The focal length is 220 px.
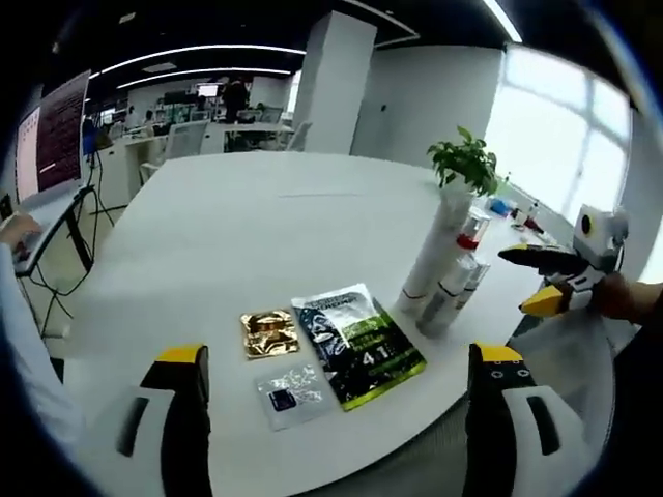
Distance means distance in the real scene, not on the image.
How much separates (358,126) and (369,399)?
13.460 ft

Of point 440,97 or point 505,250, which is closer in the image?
point 505,250

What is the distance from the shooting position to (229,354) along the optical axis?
205mm

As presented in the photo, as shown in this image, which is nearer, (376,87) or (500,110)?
(500,110)

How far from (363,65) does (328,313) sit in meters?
3.346

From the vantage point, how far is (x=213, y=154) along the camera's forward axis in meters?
0.885

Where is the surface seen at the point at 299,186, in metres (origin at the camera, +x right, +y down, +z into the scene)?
(-0.111, -0.189, 0.651)

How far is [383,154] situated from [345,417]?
11.602ft

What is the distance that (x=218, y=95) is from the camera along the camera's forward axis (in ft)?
11.376

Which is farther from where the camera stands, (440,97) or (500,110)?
(440,97)

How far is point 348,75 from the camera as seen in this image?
7.597 ft

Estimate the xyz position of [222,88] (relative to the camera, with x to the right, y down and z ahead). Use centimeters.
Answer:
(-254.8, -358.4, 343.9)

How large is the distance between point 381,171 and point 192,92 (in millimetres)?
5013

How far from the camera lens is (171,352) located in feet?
0.250

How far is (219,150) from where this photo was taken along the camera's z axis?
6.320 feet

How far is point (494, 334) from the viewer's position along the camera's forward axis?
28.4 centimetres

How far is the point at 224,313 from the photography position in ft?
0.815

